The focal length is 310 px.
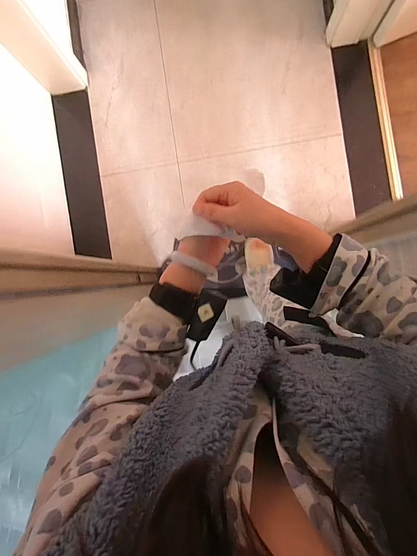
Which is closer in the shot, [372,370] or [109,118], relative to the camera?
[372,370]

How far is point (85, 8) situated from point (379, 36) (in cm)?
126.4

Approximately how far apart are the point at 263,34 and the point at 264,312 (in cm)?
128.5

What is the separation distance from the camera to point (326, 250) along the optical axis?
348mm

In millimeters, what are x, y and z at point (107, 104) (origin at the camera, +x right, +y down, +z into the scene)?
(-453, -782, 1377)

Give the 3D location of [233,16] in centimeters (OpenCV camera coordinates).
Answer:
(11.3, -116.8, 136.7)

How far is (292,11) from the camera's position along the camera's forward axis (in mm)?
1339

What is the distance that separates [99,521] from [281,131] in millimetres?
1407

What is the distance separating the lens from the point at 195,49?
136.7 cm

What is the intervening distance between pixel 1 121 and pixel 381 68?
1.48m

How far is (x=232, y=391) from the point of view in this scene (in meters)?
0.24

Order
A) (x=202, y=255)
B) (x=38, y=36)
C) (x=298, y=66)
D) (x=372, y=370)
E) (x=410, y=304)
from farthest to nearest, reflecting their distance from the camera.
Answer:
1. (x=298, y=66)
2. (x=38, y=36)
3. (x=202, y=255)
4. (x=410, y=304)
5. (x=372, y=370)

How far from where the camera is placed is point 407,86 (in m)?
1.30

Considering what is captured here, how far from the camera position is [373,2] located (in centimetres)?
111.1

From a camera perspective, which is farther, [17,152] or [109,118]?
[109,118]

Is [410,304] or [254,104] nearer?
[410,304]

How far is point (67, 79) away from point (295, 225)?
54.35 inches

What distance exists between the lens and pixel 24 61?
3.751 ft

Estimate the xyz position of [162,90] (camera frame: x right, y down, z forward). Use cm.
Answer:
(-20.5, -82.8, 135.5)

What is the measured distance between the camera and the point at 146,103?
1.36 metres

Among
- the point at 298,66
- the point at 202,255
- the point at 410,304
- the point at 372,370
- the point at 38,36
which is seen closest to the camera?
the point at 372,370

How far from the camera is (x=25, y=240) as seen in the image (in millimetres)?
1113

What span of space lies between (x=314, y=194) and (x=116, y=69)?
1.05 m
